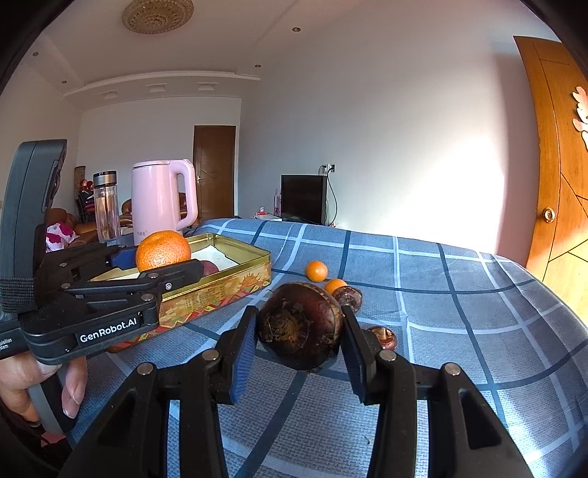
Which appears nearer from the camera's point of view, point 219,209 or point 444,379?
point 444,379

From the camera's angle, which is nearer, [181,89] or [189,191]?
[189,191]

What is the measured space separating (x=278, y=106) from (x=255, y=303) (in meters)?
3.112

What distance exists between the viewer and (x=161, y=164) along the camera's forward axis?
0.427m

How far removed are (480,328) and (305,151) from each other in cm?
235.4

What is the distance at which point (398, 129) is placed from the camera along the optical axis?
4.135 feet

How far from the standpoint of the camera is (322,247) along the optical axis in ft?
1.532

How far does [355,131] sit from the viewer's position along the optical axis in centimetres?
160.5

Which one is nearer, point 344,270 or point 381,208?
point 344,270

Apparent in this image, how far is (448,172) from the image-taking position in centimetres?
103.2

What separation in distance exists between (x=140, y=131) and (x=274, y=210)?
3.236m

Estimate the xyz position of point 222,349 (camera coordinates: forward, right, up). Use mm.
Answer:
(79, -29, -38)

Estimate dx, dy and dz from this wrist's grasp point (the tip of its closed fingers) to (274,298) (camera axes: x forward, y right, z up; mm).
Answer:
(-20, -12, 14)

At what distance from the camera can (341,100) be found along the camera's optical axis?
5.394 feet

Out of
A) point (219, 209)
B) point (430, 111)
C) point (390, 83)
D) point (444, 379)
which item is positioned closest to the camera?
point (444, 379)

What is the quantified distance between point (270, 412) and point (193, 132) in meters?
4.726

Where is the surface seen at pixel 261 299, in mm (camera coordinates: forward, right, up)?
(319, -51, -67)

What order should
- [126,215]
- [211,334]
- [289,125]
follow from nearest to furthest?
[211,334] → [289,125] → [126,215]

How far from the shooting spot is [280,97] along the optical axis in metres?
2.540

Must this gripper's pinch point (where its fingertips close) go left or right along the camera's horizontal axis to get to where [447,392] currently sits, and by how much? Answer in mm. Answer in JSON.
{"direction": "right", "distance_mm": 47}

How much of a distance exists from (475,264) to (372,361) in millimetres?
445

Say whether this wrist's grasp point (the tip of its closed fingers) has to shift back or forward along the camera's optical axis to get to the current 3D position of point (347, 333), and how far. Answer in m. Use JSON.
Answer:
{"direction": "back", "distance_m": 0.038}

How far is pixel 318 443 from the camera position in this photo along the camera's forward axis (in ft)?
0.392

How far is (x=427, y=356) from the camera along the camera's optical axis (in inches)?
7.83

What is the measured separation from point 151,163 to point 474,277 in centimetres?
72.3

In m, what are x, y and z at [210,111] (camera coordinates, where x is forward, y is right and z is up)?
(3.642, -1.741, 2.842)

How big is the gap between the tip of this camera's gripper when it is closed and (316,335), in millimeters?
37
